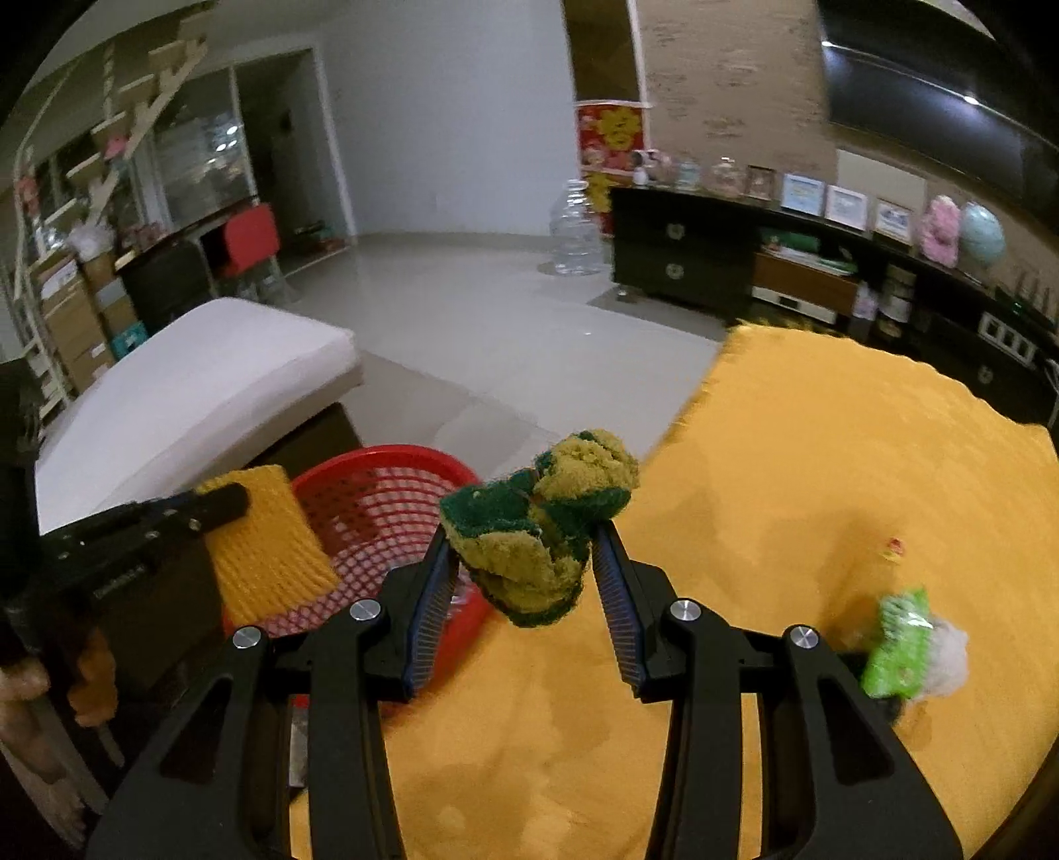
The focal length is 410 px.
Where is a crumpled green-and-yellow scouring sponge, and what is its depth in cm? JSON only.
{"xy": [540, 530], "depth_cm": 10.3}
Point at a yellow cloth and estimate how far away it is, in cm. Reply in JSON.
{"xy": [828, 477], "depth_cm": 24.7}
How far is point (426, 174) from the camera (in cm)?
223.0
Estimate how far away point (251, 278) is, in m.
2.035
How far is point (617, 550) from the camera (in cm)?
9.8
